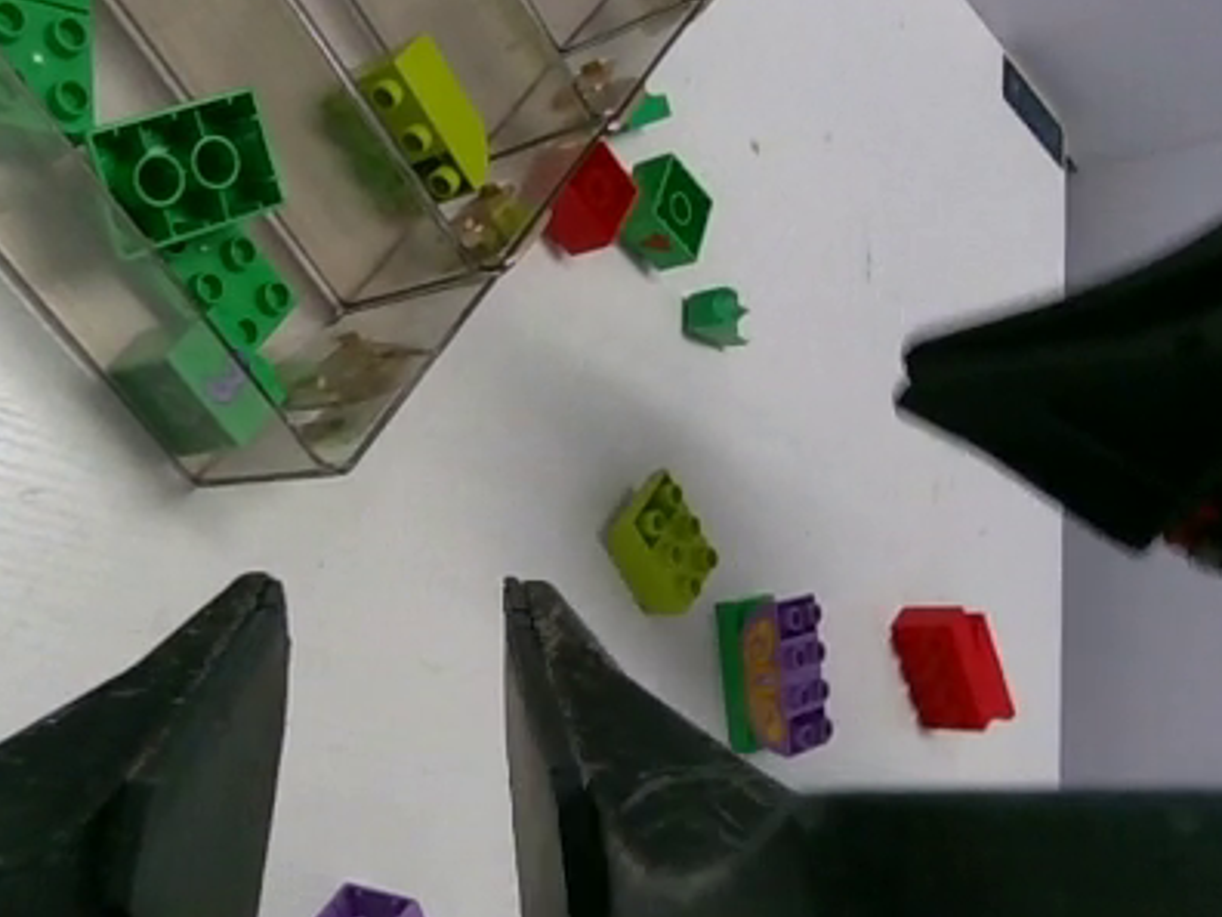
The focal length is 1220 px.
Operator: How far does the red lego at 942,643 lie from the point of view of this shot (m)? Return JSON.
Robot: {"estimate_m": 0.602}
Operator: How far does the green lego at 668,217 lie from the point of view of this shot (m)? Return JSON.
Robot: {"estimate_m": 0.476}
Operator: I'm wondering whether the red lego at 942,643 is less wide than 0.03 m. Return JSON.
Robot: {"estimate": false}
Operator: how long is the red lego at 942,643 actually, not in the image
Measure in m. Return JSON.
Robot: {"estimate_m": 0.066}
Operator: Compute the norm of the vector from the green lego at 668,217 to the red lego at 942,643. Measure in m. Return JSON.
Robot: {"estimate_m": 0.276}
